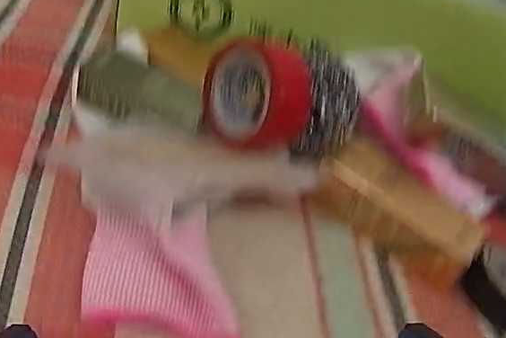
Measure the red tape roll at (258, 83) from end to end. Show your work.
Real size ≈ 4.4 cm
Opposite edges: (257, 40), (257, 148)
Size in the image = 148 - 40 = 108 px
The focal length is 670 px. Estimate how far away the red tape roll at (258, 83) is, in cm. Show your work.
Depth = focal length · real size / size in the image = 670 · 4.4 / 108 = 27.3 cm
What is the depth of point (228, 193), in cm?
29.8
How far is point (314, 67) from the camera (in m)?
0.288
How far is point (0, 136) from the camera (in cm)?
29.6
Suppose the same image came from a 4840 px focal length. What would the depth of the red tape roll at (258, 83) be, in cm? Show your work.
Depth = focal length · real size / size in the image = 4840 · 4.4 / 108 = 197.2 cm
